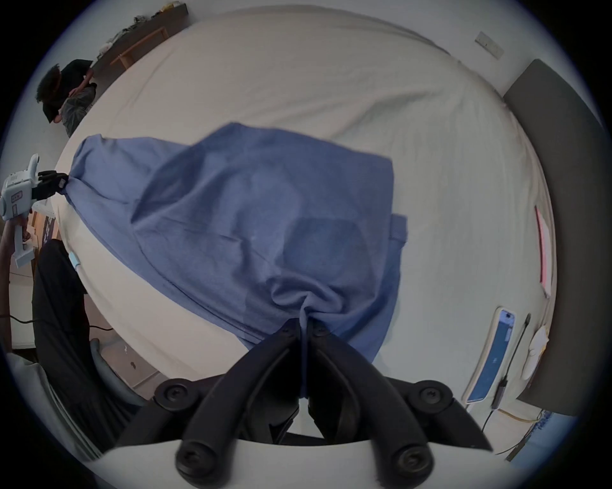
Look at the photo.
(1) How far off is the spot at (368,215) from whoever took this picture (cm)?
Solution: ~16.1 cm.
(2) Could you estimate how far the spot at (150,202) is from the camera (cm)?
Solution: ~16.1 cm.
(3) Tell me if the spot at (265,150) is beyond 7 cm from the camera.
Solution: Yes.
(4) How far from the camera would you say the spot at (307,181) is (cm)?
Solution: ~16.3 cm.
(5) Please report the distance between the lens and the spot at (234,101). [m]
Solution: ~0.184 m.
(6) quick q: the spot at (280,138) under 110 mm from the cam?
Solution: No.
